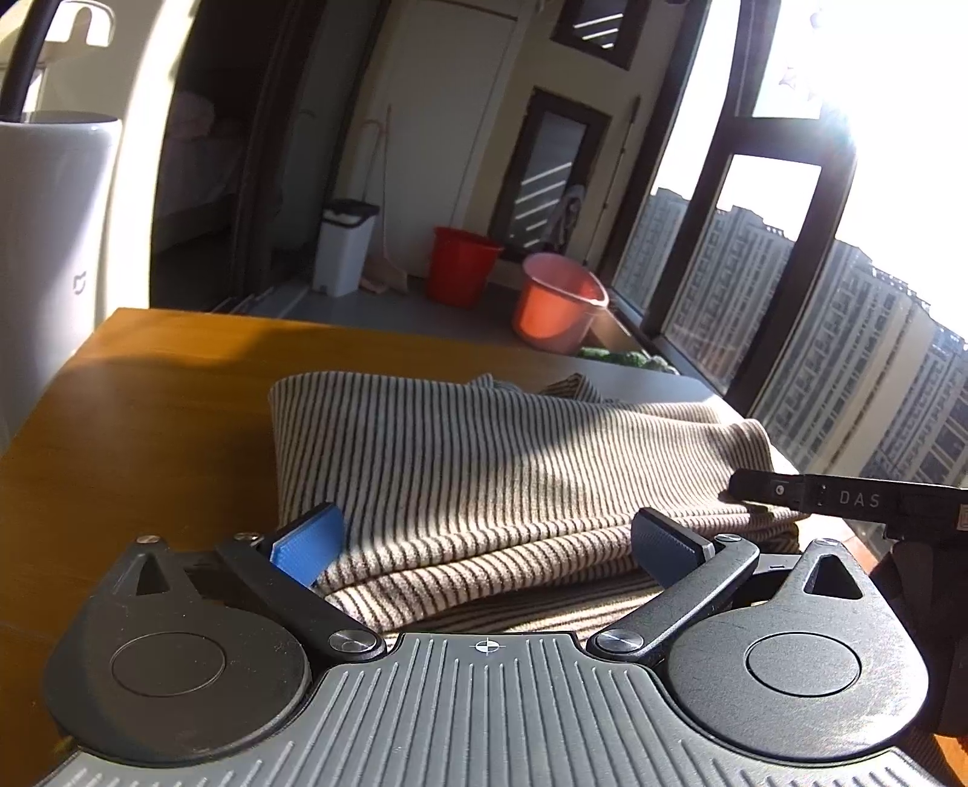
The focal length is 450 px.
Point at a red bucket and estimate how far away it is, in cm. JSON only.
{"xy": [461, 263], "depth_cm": 195.1}
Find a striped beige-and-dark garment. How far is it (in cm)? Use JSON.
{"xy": [489, 501], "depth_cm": 16.8}
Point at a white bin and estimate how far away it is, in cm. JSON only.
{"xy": [348, 220], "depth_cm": 159.1}
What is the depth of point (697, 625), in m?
0.061
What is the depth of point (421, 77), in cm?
174.9
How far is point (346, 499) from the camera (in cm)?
14.5
